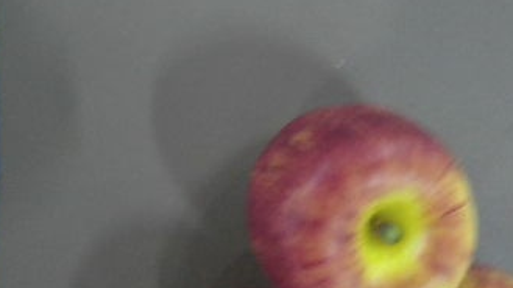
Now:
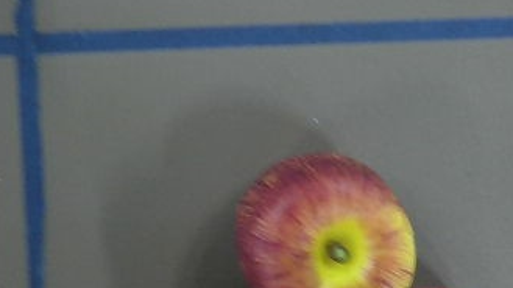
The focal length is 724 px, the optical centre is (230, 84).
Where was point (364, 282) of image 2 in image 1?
[418, 269]
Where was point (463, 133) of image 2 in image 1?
[511, 85]
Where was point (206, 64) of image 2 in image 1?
out of view
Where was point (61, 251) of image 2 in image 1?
[20, 222]
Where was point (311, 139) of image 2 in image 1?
[334, 88]
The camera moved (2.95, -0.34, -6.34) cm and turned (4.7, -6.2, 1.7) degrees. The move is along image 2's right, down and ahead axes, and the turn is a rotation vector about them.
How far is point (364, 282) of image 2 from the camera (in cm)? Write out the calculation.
Match in image 1: (418, 269)
Lens distortion: small
Corrected for the turn = (418, 269) rotated by (-4.7, 6.2, -1.7) degrees = (517, 335)
Parallax in x = 517 − 364 = 153 px
Pixels from centre = 517 − 230 = 287 px
Depth = (focal length × move right − pixels from centre × move ahead) / parallax = (724 × 2.95 − 287 × (-6.34)) / 153 = (2135.8 − (-1819.58)) / 153 = 3955.38 / 153 = 25.9 cm
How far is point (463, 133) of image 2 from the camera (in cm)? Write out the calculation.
Match in image 1: (511, 85)
Lens distortion: small
Corrected for the turn = (511, 85) rotated by (-4.7, 6.2, -1.7) degrees = (607, 136)
Parallax in x = 607 − 463 = 144 px
Pixels from centre = 607 − 230 = 377 px
Depth = (focal length × move right − pixels from centre × move ahead) / parallax = (724 × 2.95 − 377 × (-6.34)) / 144 = (2135.8 − (-2390.18)) / 144 = 4525.98 / 144 = 31.4 cm
